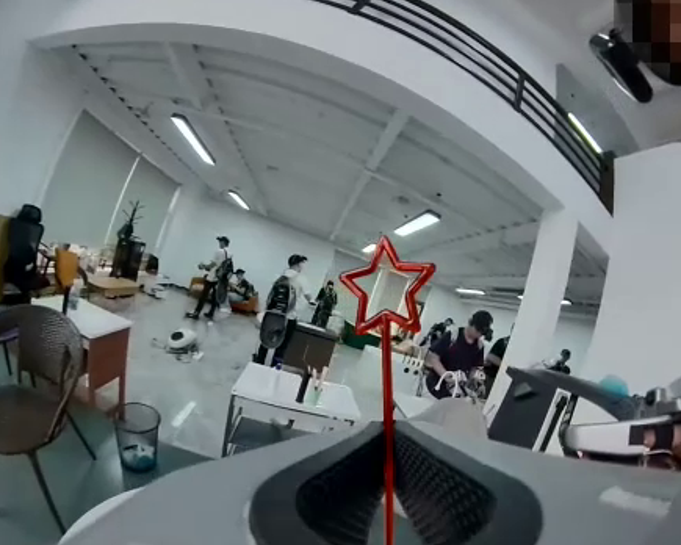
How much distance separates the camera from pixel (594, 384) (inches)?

Pixel (594, 384) sits about 24.5 in away.

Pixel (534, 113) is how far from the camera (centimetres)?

162.2 cm or so.

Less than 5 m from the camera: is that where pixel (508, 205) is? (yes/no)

Yes.

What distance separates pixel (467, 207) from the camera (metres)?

Approximately 2.671 m.

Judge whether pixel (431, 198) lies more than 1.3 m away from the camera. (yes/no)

Yes.

